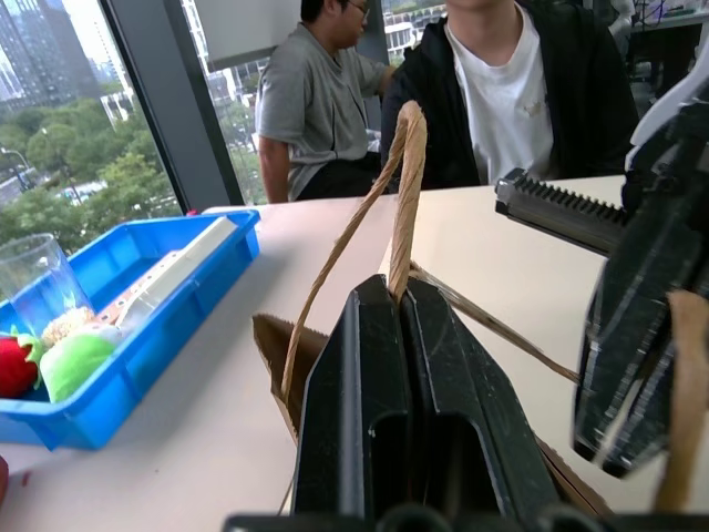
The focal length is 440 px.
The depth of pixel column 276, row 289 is 50.5 centimeters.
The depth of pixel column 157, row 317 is 39.3 centimeters.
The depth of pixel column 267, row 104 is 119.5 centimeters.
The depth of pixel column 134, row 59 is 105.7 centimeters.
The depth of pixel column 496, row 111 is 83.5 centimeters.
